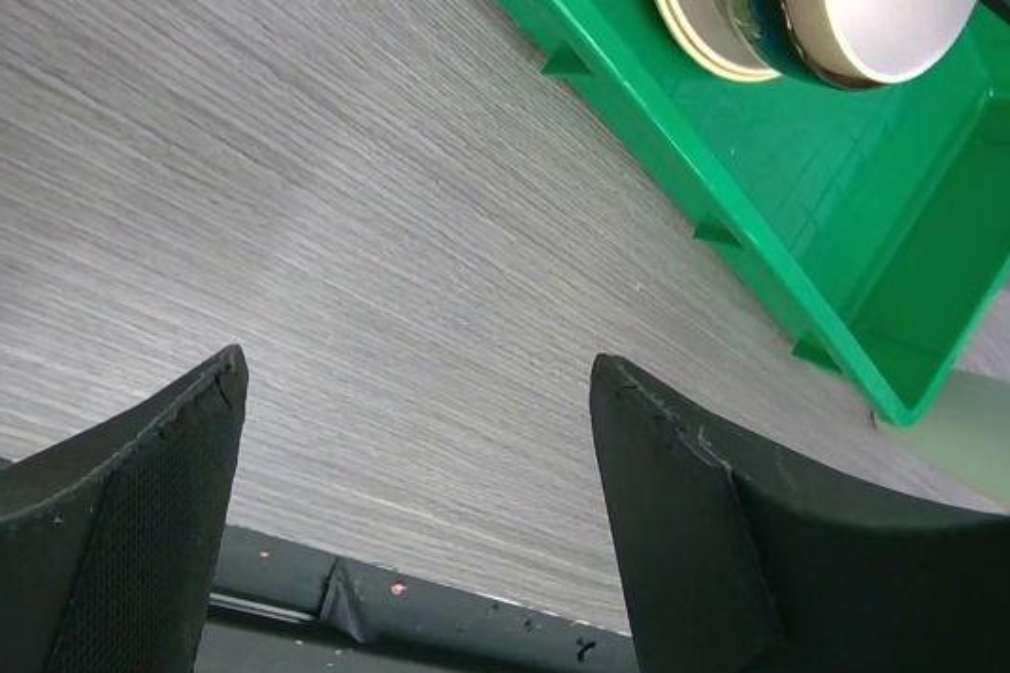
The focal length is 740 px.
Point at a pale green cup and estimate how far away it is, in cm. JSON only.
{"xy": [988, 432], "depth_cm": 44.4}
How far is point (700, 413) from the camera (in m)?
0.110
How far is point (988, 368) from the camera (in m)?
0.577
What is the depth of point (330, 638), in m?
0.338
